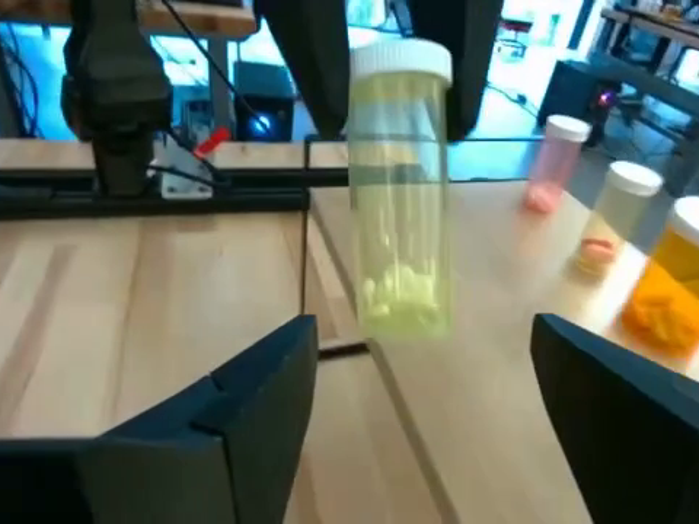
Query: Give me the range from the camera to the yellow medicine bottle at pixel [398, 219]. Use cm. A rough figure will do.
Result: ~9 centimetres
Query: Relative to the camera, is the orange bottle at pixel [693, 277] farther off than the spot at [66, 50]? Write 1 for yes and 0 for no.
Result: 0
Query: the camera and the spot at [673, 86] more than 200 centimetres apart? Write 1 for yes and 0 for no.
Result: 1
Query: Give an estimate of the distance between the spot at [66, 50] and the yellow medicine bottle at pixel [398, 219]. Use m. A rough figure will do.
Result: ~0.47 metres
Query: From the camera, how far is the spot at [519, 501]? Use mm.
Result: ~150 millimetres
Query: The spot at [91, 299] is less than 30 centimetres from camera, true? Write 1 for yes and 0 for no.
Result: 0
